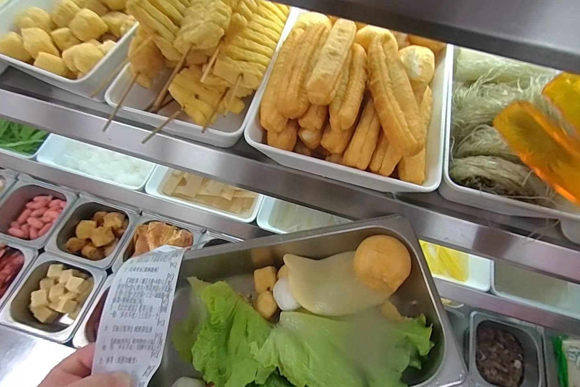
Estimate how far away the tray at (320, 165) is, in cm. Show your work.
Edge pixels: (252, 101), (443, 146)
Real size ~ 21.0 cm
Size in pixels = sqrt((443 - 252)**2 + (146 - 101)**2) = 196 px
Focal length ~ 300 px
Distance = focal length * real size / size in pixels = 300 * 21.0 / 196 = 32.1 cm
